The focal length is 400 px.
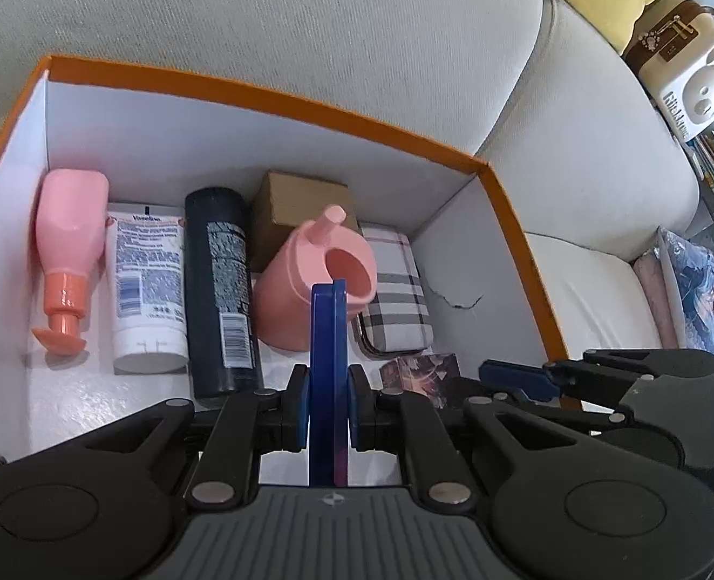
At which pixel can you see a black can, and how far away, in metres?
[219, 286], 0.213 metres

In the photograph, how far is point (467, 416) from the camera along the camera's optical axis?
9.5 cm

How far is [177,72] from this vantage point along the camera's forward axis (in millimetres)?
163

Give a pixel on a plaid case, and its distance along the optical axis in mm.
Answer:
(396,291), 296 mm

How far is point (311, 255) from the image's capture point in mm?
212

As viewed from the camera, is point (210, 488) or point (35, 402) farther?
point (35, 402)

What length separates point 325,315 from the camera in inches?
5.33

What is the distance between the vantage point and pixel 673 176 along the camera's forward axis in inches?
21.99

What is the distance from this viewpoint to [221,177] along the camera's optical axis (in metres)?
0.236

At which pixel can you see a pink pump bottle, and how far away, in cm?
(69, 238), 16.7 cm

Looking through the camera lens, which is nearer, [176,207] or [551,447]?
[551,447]

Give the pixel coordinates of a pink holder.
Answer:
(308, 280)

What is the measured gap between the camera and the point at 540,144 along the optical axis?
1.358 feet

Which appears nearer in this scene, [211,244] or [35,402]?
[35,402]

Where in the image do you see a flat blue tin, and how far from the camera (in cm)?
(327,378), 12.9 cm

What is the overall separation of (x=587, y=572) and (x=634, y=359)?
17.3 centimetres

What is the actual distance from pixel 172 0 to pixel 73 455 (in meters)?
0.277

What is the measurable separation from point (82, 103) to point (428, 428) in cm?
21.7

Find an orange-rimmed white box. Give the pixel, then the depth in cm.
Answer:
(244, 95), 18.7 cm

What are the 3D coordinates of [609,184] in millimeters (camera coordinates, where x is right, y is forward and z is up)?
(384, 510, 156)

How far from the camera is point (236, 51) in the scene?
245 millimetres

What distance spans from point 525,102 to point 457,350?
264 mm

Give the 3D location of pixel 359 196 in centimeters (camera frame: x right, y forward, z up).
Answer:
(0.2, 28.2, 6.7)
